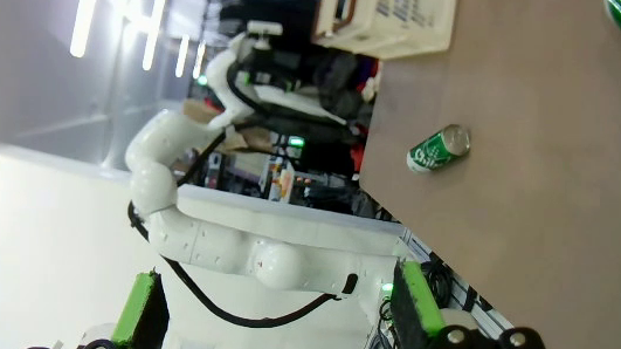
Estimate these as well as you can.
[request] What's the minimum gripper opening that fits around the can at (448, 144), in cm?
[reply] 4.7 centimetres
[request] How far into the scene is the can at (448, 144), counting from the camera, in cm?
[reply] 59.5 centimetres
